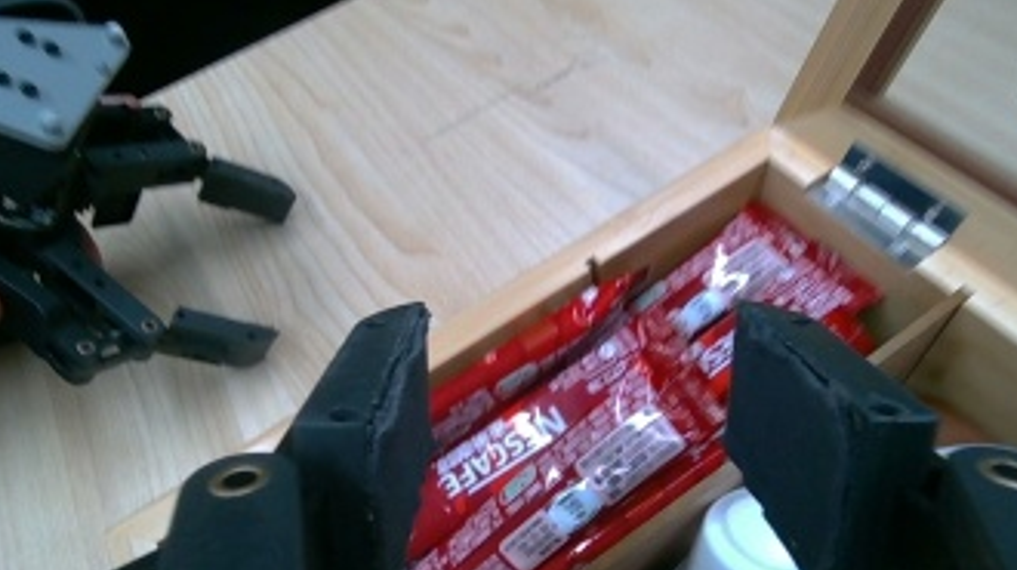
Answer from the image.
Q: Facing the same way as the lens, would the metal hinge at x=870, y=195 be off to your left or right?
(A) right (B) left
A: (A)
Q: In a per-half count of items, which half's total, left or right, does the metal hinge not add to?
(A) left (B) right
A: (A)
